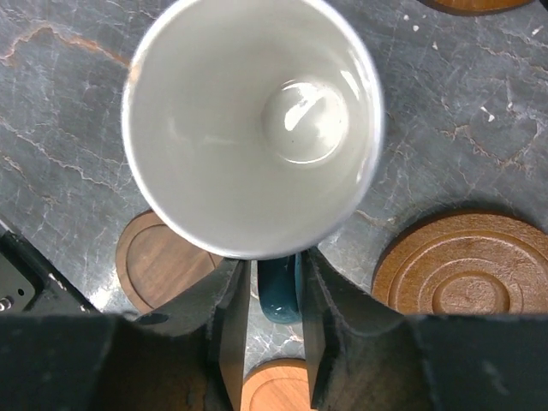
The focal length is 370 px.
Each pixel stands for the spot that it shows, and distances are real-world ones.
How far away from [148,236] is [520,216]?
22.7cm

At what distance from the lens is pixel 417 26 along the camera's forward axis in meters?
0.189

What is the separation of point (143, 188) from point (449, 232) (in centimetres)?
16.0

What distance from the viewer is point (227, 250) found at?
0.395ft

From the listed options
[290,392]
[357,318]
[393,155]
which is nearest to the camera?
[357,318]

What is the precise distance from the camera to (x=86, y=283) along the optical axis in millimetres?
287

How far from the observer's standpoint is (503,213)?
0.637 feet

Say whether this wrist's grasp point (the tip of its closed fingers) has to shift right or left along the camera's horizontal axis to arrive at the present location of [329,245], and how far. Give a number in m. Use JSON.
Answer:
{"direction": "right", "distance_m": 0.034}

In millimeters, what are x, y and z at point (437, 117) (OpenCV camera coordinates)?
(88, -47, 197)

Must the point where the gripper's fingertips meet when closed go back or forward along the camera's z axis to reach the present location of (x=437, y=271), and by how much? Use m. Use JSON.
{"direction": "forward", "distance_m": 0.058}

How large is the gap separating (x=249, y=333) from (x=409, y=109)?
0.179m

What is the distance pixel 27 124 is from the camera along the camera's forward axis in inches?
10.39

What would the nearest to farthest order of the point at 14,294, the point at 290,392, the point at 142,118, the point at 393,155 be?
the point at 142,118, the point at 393,155, the point at 290,392, the point at 14,294

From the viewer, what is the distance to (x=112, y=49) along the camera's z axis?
0.234 meters

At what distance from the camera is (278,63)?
0.120m

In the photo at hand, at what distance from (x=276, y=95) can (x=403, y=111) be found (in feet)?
0.326

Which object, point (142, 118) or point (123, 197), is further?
point (123, 197)

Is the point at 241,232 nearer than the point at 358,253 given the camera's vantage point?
Yes

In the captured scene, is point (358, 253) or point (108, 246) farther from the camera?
point (108, 246)

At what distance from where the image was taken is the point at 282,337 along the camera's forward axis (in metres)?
0.254

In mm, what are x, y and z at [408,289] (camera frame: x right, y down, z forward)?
(78, 49, 213)

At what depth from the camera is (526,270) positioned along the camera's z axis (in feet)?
0.638

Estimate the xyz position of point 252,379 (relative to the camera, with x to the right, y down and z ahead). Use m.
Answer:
(-0.015, 0.123, 0.261)

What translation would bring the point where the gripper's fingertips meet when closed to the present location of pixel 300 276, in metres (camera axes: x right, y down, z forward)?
(0.009, 0.008, -0.019)

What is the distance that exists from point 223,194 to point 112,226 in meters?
0.170

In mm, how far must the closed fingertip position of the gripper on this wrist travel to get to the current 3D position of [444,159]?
115

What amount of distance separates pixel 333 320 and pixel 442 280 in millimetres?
161
